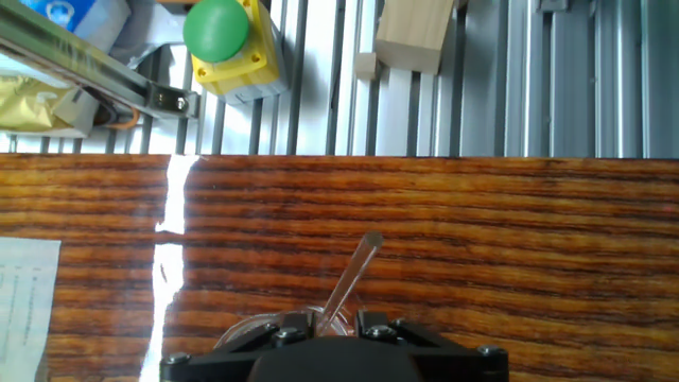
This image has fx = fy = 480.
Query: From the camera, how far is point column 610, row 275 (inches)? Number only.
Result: 16.0
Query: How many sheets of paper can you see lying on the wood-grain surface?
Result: I can see one sheet of paper there.
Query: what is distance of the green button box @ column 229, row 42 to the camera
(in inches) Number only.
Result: 16.1
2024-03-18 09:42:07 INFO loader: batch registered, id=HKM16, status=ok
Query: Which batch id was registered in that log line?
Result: HKM16
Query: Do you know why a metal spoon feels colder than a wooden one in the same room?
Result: Metal conducts heat away from your hand faster than wood does, so it feels colder even at the same temperature.
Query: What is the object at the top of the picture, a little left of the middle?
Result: It's a yellow and grey box with a big round green button on it.
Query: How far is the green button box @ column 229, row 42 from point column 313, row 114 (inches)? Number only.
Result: 4.3
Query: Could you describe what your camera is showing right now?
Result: I'm looking down at a glossy brown wood-grain surface, with my black gripper at the bottom edge near a clear rod. Beyond it is a grooved metal surface holding a yellow box with a green button, a pale wooden block and some packaging. Part of a sheet of paper shows at the left edge.
